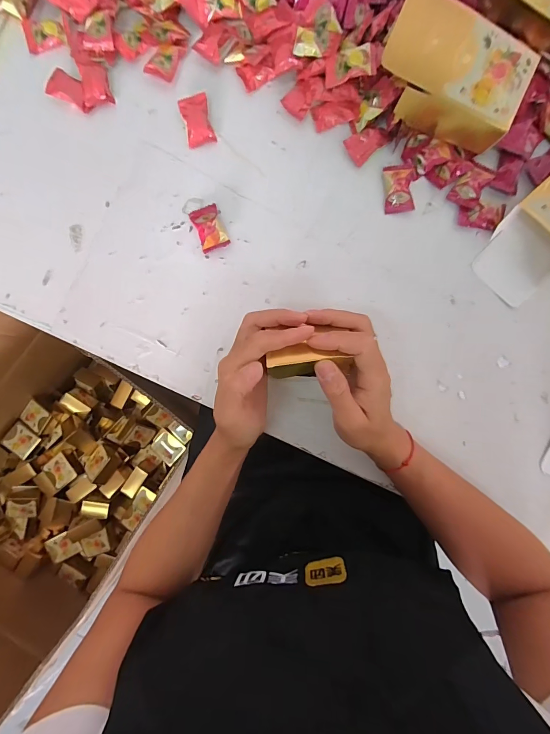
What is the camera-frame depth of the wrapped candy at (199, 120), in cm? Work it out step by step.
Edge pixels: (191, 96), (204, 145)
Physical size across the view: about 5.6 cm
Size in the image = sqrt((204 - 191)^2 + (145 - 96)^2) = 51 px
Focal length: about 340 px
Distance from the camera = focal length * physical size / size in the image = 340 * 5.6 / 51 = 37.3 cm
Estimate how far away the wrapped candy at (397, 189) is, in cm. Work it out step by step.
Edge pixels: (399, 165), (399, 213)
Physical size across the view: about 5.2 cm
Size in the image = 213 - 165 = 48 px
Distance from the camera = focal length * physical size / size in the image = 340 * 5.2 / 48 = 36.8 cm
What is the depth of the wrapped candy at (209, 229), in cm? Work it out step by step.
Edge pixels: (201, 208), (218, 248)
Physical size across the view: about 4.6 cm
Size in the image = sqrt((218 - 201)^2 + (248 - 208)^2) = 43 px
Distance from the camera = focal length * physical size / size in the image = 340 * 4.6 / 43 = 36.4 cm
